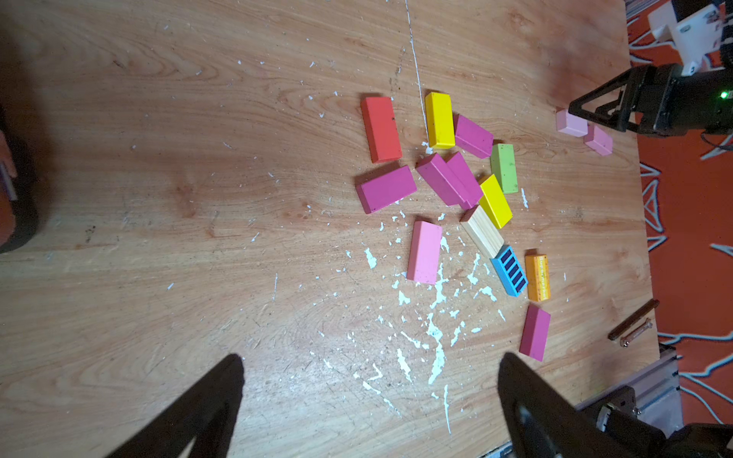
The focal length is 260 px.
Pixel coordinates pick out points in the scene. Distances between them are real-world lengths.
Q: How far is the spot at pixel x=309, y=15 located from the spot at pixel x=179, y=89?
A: around 13.7 cm
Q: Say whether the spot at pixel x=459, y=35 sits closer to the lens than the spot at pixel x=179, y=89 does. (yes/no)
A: no
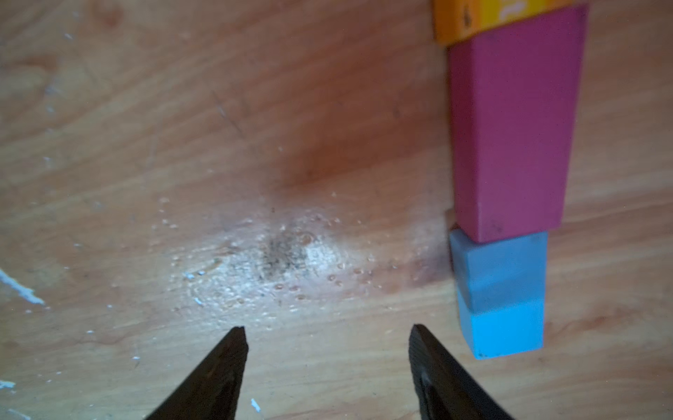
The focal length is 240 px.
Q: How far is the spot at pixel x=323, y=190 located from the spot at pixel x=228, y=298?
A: around 7.2 cm
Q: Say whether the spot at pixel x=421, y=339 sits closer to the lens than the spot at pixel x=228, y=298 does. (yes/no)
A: yes
